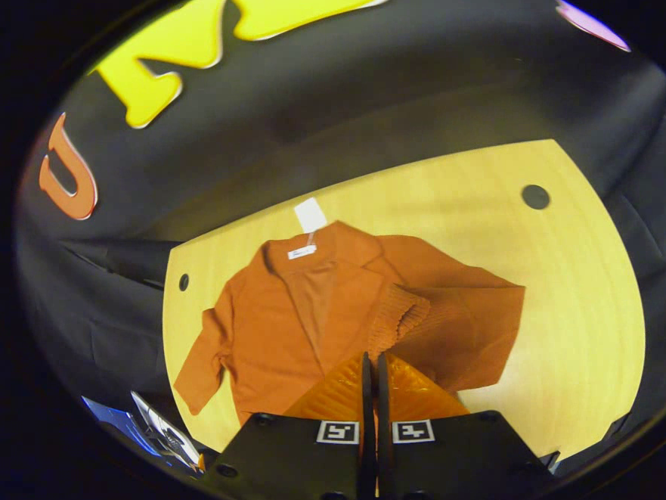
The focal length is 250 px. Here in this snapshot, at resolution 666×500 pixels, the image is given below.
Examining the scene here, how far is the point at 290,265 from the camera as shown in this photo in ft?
1.50

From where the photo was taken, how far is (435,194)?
0.40m

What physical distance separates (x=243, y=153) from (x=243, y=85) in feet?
0.43

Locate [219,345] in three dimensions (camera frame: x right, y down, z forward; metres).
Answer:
(-0.256, 0.228, 0.450)

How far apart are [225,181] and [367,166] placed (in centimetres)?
26.3

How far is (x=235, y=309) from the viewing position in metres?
0.47

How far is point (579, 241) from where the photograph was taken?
241 millimetres

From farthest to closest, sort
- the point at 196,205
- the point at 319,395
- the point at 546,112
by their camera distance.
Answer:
the point at 196,205, the point at 546,112, the point at 319,395

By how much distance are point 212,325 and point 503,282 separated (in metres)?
0.57

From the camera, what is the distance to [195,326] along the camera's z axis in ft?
1.73

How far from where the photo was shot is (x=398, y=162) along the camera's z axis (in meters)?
0.43

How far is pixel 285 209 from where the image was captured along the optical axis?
21.05 inches

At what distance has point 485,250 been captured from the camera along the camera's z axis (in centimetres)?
32.0

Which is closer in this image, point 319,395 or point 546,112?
point 319,395

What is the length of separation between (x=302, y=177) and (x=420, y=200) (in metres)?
0.22

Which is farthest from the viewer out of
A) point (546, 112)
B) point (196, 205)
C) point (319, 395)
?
point (196, 205)

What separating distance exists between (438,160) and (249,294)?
485mm

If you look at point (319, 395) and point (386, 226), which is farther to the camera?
point (386, 226)

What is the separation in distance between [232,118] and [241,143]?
55 mm

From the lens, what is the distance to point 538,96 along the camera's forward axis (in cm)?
19.7

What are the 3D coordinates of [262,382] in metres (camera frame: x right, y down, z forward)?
(-0.145, 0.278, 0.383)

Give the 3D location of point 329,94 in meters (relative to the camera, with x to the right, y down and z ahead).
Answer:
(-0.014, -0.208, 0.232)
